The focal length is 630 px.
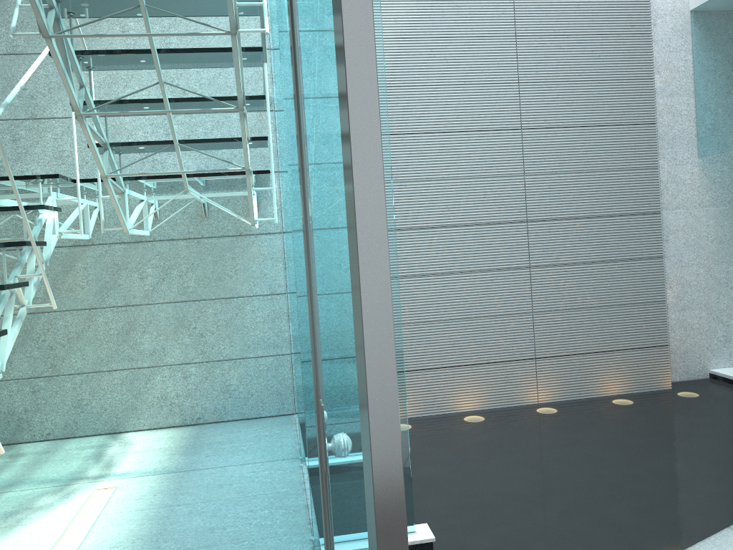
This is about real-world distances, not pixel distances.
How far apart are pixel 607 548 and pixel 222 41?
3.55 meters

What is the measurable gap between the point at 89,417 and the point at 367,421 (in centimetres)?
398

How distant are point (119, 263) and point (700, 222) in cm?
410

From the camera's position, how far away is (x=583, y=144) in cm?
433

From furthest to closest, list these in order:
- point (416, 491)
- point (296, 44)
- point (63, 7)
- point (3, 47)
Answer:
point (3, 47), point (416, 491), point (63, 7), point (296, 44)

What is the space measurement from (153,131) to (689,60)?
3835 mm

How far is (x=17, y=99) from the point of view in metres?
3.94

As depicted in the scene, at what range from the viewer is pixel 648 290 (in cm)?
442

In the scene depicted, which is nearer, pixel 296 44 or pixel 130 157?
pixel 296 44

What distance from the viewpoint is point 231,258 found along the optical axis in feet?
13.6

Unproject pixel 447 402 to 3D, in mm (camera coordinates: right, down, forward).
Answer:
(540, 995, 4214)

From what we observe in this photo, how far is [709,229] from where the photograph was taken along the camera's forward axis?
15.4 feet

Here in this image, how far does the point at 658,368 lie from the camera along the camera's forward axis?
4.43 meters

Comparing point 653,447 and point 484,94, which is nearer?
point 653,447

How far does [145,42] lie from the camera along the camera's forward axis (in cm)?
406

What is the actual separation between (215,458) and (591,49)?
3552mm

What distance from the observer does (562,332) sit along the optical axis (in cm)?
432

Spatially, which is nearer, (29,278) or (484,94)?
(29,278)

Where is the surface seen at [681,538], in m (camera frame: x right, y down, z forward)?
(1.17, 1.07, 2.36)

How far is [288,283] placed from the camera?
329cm

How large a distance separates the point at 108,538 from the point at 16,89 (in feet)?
5.92

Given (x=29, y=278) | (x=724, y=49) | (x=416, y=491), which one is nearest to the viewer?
(x=29, y=278)

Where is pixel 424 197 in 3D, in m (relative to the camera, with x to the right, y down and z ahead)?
(0.38, -0.37, 4.17)
